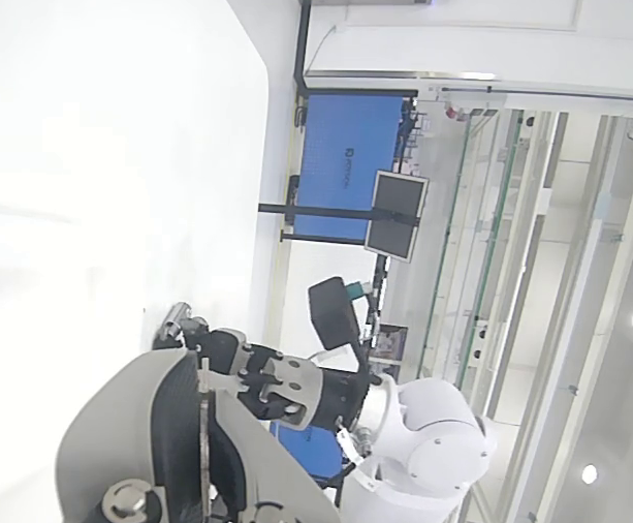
Prompt: What's the camera's distance to pixel column 588, row 444? Answer in centimetres. Spell it out.
Response: five hundred seventeen centimetres

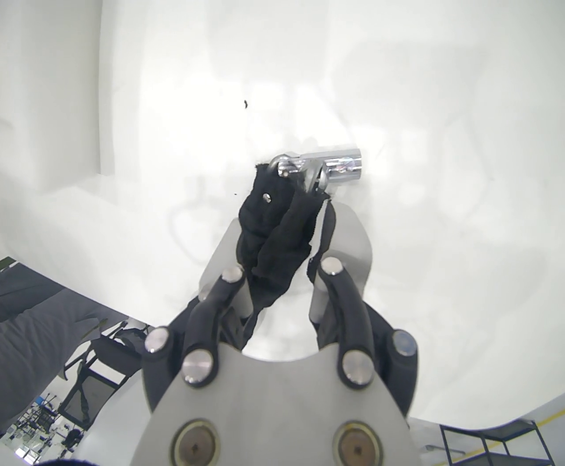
Prompt: What's the camera's distance to pixel column 142, row 176? Answer in centimetres. Spell it out.
Response: seventeen centimetres

